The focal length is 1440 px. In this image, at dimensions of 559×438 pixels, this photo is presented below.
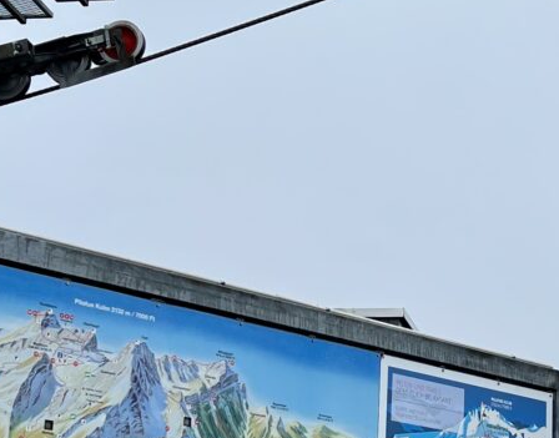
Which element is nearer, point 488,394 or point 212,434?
point 212,434

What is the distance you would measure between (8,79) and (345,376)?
36.4ft

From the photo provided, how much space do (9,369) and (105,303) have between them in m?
0.82

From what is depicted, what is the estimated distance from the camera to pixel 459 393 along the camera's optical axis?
10969mm

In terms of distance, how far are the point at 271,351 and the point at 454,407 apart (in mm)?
1799

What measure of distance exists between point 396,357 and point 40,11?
886 cm

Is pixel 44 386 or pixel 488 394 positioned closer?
pixel 44 386

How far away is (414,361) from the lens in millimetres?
10763

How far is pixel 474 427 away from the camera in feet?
36.1

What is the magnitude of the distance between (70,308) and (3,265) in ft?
1.70

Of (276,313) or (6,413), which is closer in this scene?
(6,413)

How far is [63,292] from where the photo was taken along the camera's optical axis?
8817 millimetres

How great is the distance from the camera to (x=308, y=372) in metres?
10.1

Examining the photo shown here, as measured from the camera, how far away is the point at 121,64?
1932cm

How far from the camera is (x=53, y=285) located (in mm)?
8778

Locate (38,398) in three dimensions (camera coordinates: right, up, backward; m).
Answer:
(-1.41, -1.06, -8.58)

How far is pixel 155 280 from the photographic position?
366 inches

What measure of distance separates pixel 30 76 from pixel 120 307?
1160 centimetres

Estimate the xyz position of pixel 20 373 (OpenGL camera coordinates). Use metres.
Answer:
(-1.50, -0.90, -8.53)

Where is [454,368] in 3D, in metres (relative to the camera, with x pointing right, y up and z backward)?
(1.34, -1.15, -10.99)

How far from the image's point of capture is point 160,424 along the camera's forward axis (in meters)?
9.15
